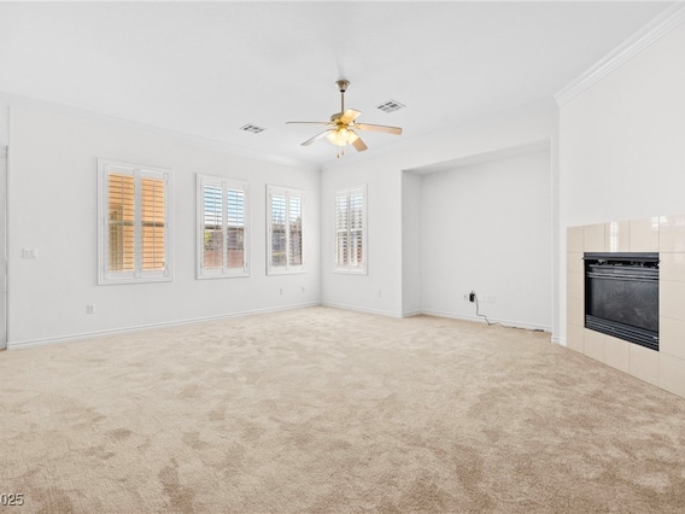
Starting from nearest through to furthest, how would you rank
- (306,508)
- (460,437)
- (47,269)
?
(306,508) < (460,437) < (47,269)

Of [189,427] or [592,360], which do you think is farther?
[592,360]

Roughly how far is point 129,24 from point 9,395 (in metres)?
3.20

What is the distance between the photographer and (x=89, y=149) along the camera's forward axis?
16.4ft

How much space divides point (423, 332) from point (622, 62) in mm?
3705

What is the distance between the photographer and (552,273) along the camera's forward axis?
4.66 meters

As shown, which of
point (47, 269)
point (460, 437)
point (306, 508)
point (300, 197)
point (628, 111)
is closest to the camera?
point (306, 508)

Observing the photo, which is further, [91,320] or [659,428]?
[91,320]

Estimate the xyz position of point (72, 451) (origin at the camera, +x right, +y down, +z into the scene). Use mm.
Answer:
(-1557, 1126, 2146)

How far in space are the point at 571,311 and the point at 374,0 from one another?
3.81 metres

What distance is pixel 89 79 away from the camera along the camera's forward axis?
4.00 m

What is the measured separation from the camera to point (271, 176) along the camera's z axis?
23.4ft

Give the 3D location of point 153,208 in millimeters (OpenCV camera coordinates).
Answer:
(-2814, -729, 5544)

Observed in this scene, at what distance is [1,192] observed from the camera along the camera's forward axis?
453 centimetres

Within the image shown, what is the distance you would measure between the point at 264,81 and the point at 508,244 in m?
4.15

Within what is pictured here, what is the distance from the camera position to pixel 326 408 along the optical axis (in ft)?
8.94

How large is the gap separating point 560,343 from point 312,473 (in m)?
3.81

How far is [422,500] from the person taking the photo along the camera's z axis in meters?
1.70

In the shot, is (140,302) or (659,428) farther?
(140,302)

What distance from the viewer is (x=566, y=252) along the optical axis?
440 cm

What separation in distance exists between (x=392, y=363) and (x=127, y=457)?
2441 millimetres

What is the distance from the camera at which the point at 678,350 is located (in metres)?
2.94

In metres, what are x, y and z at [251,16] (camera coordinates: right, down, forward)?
(-0.72, -1.92, 2.97)
